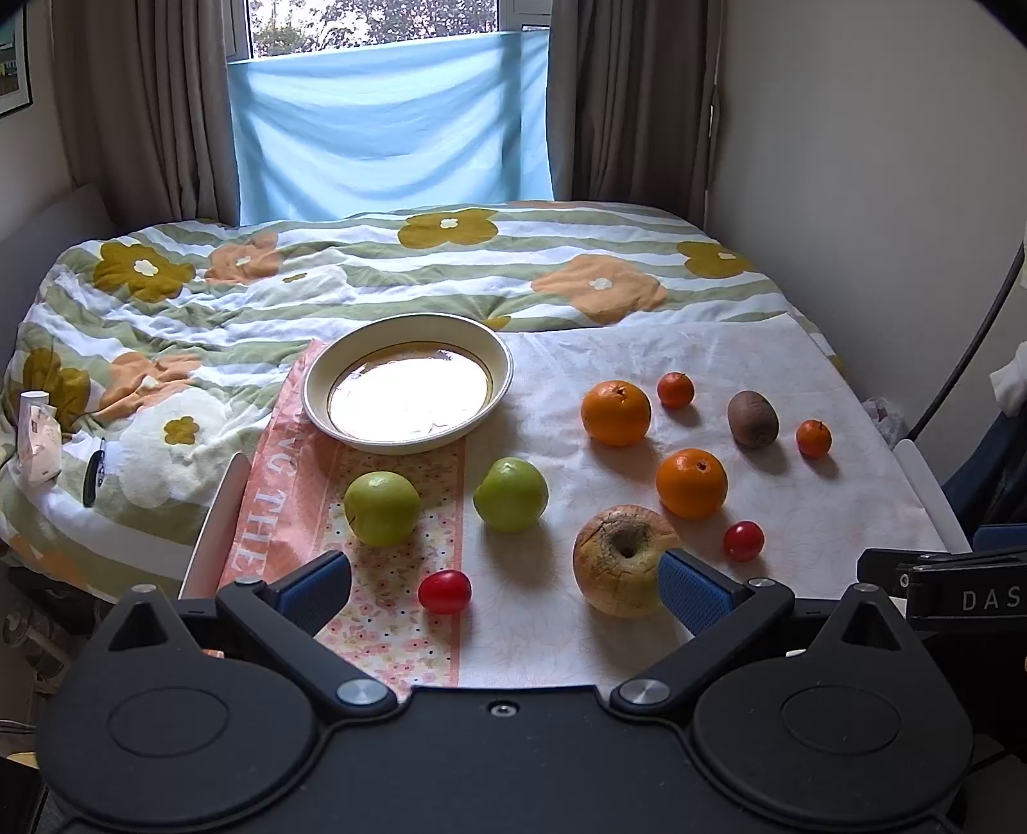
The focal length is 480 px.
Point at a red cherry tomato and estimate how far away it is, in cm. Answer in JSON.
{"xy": [443, 592], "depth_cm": 29.8}
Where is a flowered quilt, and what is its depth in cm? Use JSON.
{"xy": [162, 340], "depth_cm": 88.0}
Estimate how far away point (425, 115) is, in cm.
132.9
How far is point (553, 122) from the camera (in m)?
1.307
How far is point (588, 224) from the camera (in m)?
1.214
